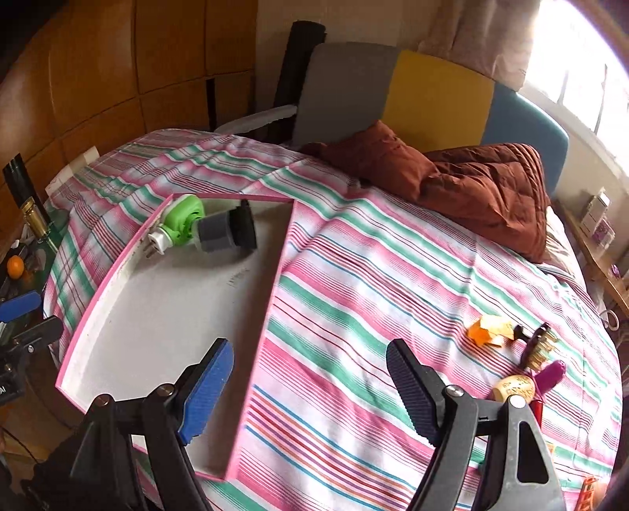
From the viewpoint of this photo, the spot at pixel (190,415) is 65mm away.
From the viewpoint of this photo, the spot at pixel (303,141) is 934mm away.
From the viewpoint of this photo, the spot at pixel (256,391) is 168mm away.
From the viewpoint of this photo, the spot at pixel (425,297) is 245mm away.
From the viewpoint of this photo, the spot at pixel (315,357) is 189mm away.
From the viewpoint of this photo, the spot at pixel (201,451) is 129mm away.
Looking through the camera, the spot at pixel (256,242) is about 260mm away.
